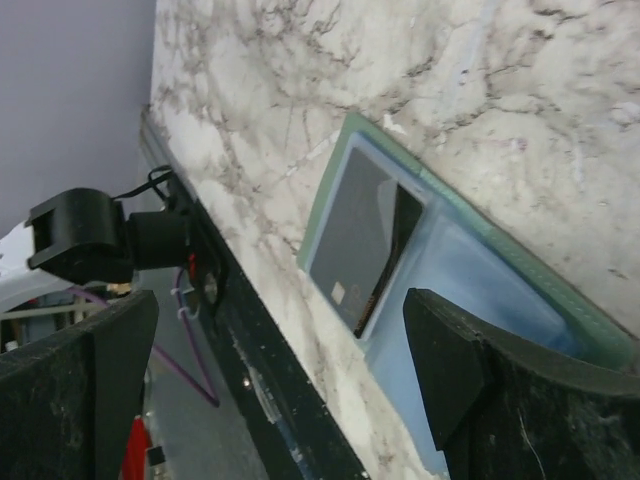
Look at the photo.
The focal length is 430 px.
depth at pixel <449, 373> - 4.3 inches
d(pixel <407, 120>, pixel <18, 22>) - 22.2 inches
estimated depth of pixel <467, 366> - 3.8 inches
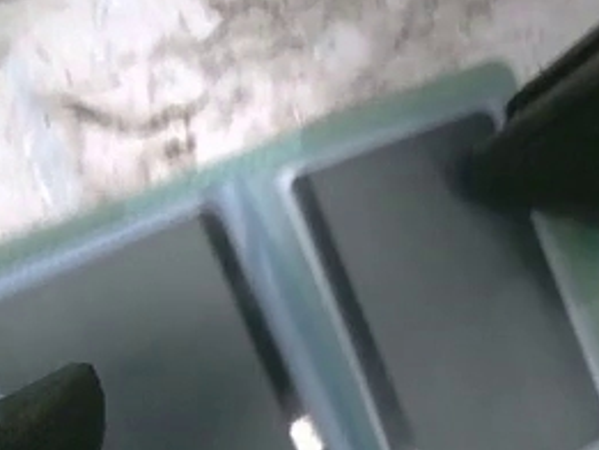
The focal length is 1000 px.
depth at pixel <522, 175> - 8.5 inches
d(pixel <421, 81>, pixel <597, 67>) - 2.3 inches
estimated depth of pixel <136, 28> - 8.8 inches
